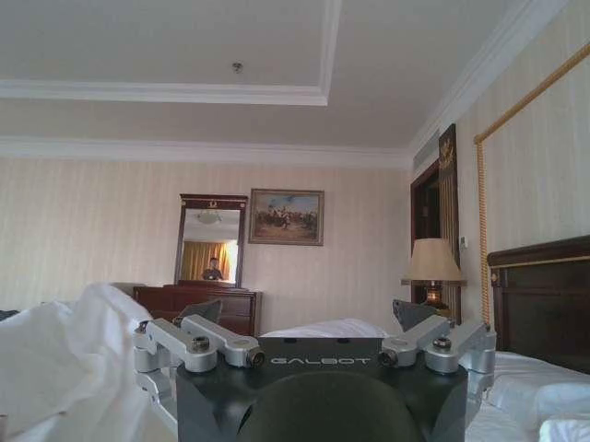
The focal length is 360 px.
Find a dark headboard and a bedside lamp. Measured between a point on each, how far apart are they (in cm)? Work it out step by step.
Dark headboard: pixel (539, 281), depth ≈ 161.0 cm
Bedside lamp: pixel (433, 267), depth ≈ 236.0 cm
Gap across the image ≈ 18.5 cm
Depth gap = 236.0 - 161.0 = 75.0 cm
Straight-line distance = sqrt(gap across the image^2 + depth gap^2) = sqrt(18.5^2 + 75.0^2) = 77.2 cm
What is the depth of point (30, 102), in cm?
316.7
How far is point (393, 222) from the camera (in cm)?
375.0
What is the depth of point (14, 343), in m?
0.390
